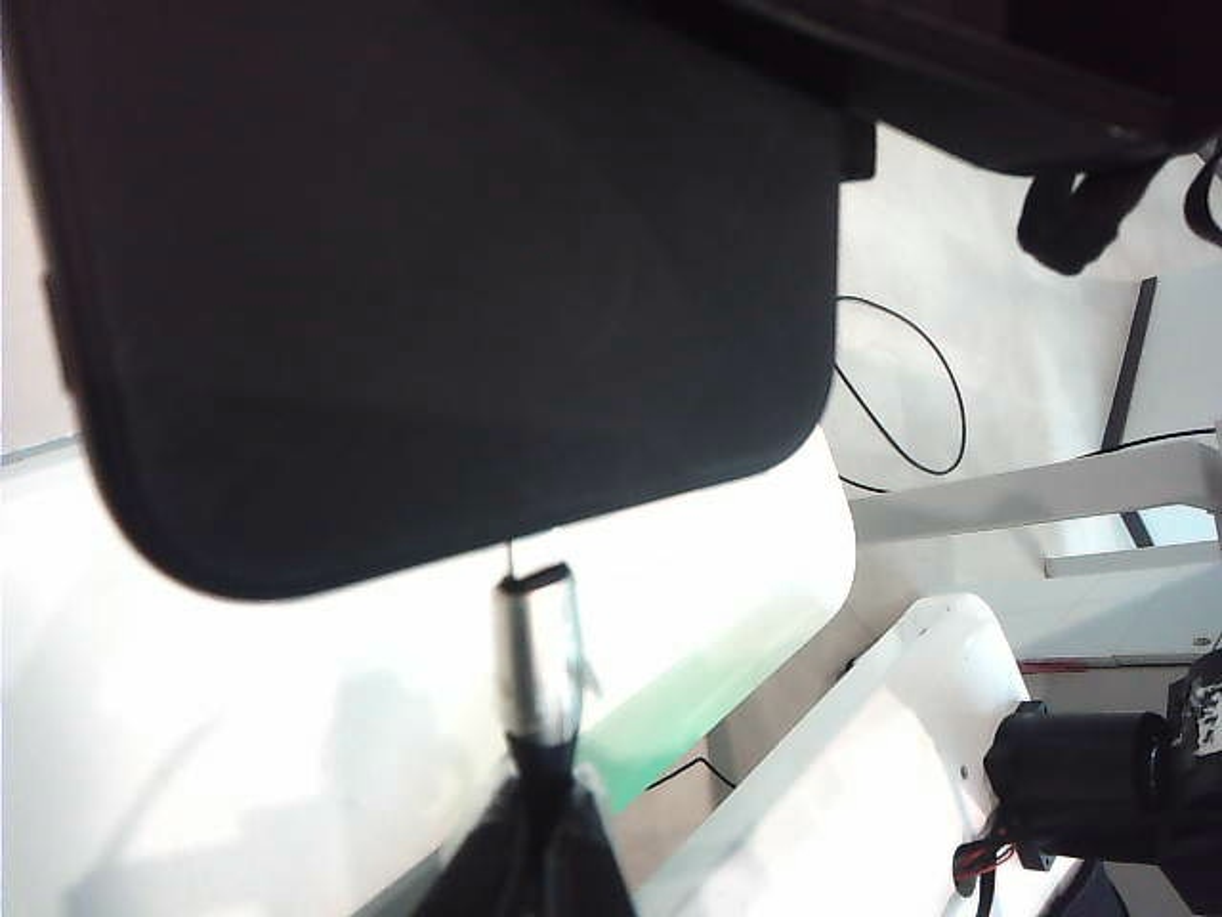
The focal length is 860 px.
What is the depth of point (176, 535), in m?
0.067
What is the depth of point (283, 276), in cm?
6.8
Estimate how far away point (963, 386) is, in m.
2.057
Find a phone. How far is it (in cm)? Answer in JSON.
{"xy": [442, 266], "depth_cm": 7.6}
